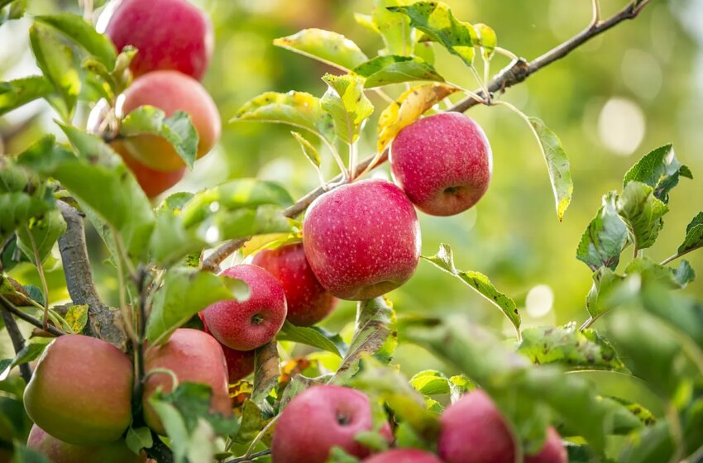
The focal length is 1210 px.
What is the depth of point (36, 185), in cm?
74.8
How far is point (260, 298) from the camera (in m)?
0.83
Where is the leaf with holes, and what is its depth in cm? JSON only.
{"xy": [477, 284], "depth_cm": 82.9}
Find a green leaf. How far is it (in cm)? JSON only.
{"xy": [569, 348], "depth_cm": 70.6}
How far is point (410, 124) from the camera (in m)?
0.87
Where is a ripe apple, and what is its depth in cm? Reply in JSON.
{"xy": [362, 239], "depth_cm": 83.8}
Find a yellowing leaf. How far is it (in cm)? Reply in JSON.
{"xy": [409, 110], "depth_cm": 85.9}
